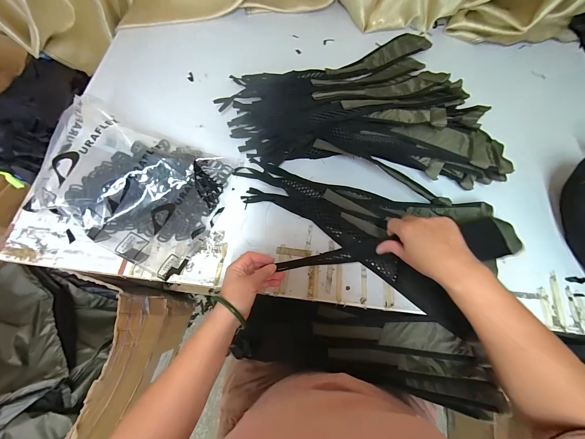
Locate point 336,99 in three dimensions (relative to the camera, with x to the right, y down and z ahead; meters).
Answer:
(0.094, -0.255, 0.541)

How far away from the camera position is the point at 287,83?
23.05 inches

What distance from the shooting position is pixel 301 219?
1.726ft

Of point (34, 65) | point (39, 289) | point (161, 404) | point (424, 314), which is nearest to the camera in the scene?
point (161, 404)

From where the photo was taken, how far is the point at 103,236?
1.588ft

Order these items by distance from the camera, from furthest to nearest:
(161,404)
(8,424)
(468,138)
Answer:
(8,424) → (468,138) → (161,404)

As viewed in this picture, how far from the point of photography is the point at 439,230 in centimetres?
35.4

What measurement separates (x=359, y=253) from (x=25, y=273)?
37.62 inches

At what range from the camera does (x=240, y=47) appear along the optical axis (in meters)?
0.701

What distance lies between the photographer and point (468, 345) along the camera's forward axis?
435mm

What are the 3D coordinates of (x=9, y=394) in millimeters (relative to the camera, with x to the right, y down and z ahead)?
(-641, 397, 577)

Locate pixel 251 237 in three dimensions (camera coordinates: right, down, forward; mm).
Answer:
(-82, 37, 517)

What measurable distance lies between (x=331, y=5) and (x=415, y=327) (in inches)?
35.21

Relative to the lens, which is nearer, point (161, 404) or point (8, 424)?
point (161, 404)

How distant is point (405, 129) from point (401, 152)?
4.5 cm

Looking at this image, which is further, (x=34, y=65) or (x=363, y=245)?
(x=34, y=65)

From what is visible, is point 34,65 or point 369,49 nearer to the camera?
point 369,49

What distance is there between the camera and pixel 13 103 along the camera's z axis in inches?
28.75

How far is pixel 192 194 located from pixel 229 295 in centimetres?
23.8

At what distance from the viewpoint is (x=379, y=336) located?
46.4 centimetres

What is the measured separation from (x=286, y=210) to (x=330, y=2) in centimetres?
65.0

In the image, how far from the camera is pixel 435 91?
566 millimetres

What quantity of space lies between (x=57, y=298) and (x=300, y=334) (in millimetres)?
766
